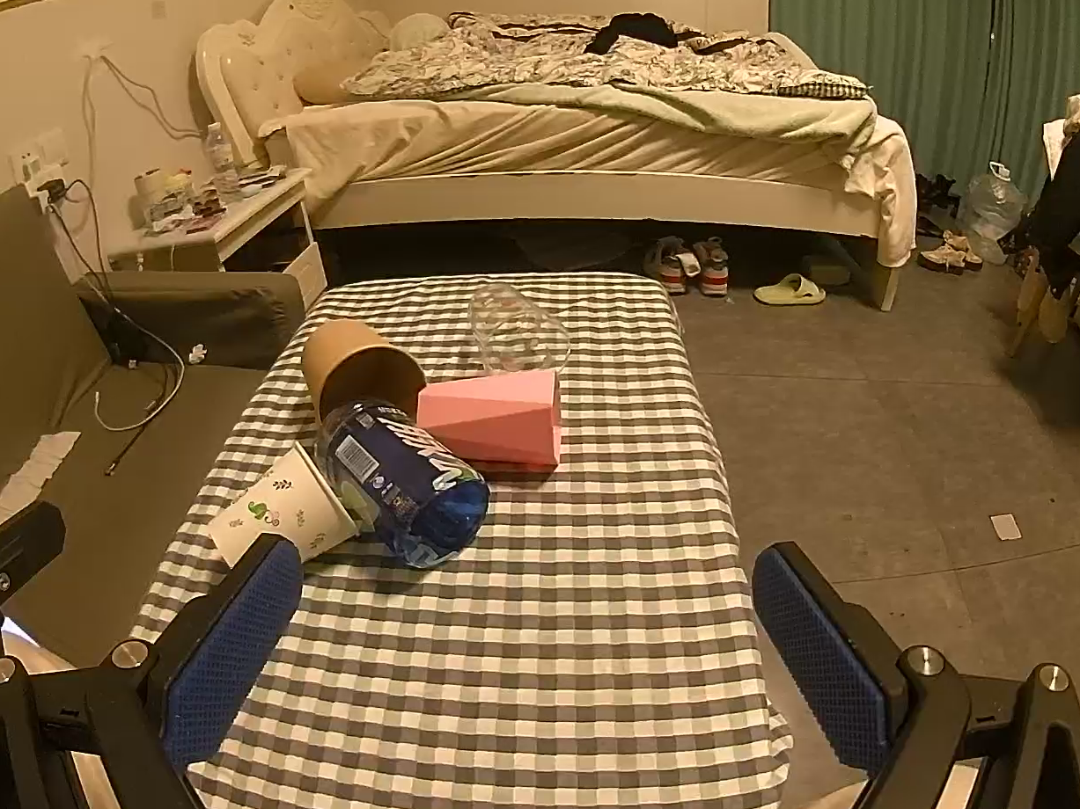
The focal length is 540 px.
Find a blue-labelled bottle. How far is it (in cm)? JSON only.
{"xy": [420, 499], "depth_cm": 28.5}
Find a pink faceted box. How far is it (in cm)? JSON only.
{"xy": [497, 415], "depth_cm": 35.3}
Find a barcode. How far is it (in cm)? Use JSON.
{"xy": [361, 462], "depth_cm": 31.2}
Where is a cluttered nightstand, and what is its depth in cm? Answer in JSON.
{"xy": [248, 224], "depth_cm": 112.4}
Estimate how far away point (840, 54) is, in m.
2.190
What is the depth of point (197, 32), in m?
1.160
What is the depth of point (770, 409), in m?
1.166
